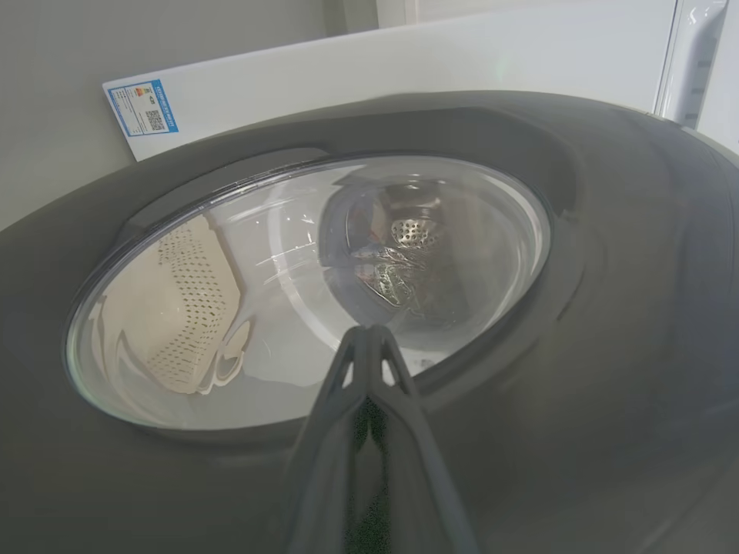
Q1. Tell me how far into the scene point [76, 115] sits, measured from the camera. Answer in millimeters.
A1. Somewhere near 485 mm.

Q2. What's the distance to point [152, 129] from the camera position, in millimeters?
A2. Close to 527 mm.

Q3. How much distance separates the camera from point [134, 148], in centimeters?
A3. Around 56 cm.

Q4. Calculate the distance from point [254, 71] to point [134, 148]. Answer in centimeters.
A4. I get 26 cm.

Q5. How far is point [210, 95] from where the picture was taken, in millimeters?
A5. 460 mm or so.

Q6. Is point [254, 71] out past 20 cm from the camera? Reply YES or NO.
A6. YES.

